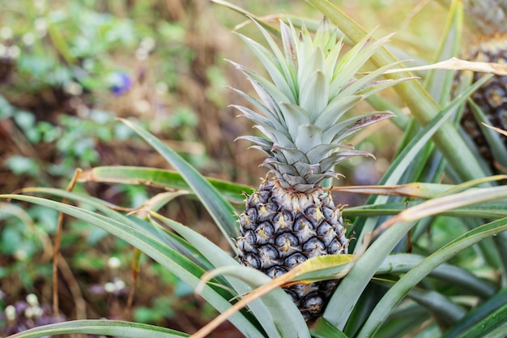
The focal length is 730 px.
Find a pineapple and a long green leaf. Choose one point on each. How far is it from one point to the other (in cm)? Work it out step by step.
Pineapple: pixel (302, 150), depth ≈ 80.0 cm
Long green leaf: pixel (196, 185), depth ≈ 90.2 cm
Gap across the image ≈ 13.0 cm
Depth gap = 90.2 - 80.0 = 10.2 cm
Distance = √(gap across the image² + depth gap²) = √(13.0² + 10.2²) = 16.5 cm
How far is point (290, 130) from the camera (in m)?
0.80
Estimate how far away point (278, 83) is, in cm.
80.3
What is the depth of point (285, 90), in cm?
80.1
